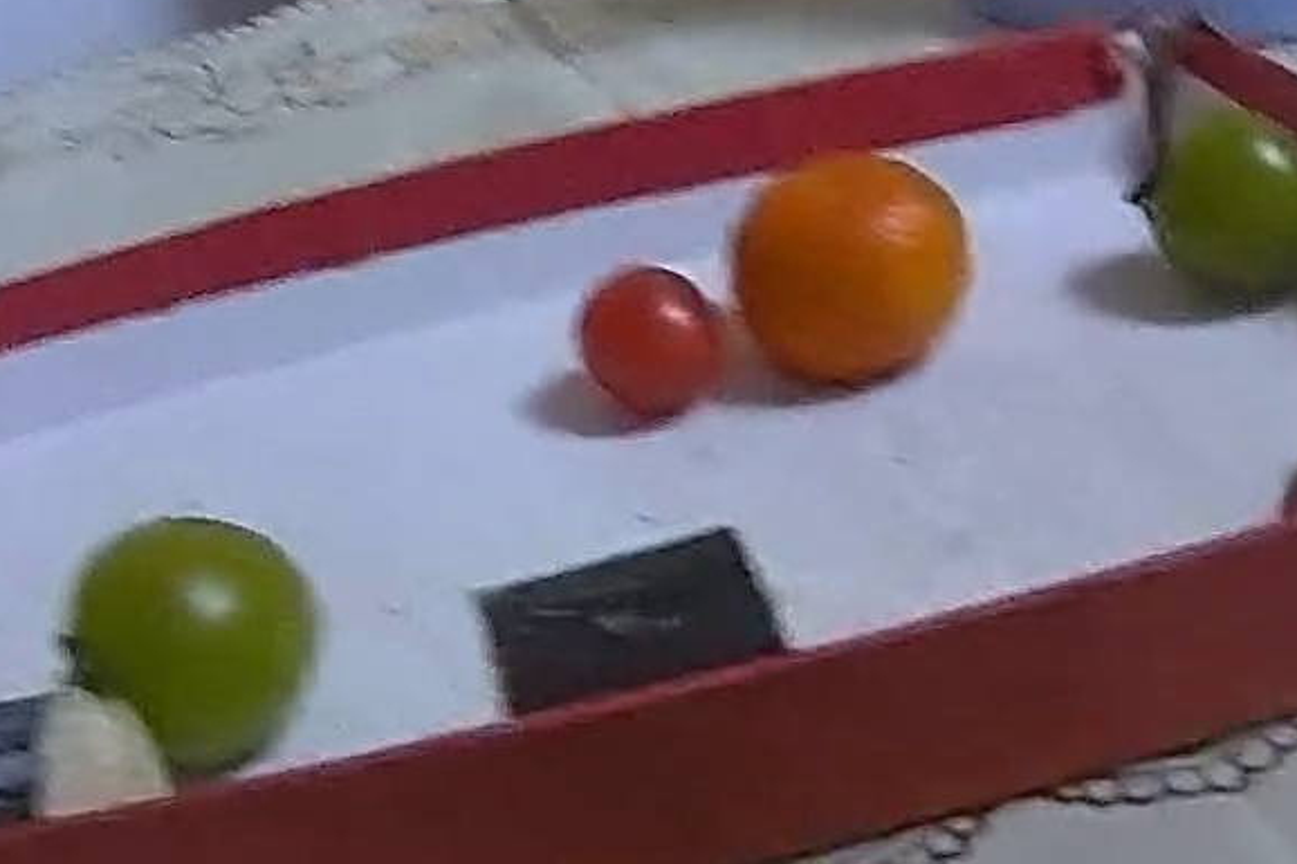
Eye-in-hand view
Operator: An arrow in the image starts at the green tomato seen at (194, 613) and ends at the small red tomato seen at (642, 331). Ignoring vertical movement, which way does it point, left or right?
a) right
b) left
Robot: a) right
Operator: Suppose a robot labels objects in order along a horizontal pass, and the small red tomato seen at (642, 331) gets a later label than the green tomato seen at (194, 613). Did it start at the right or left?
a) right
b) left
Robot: b) left
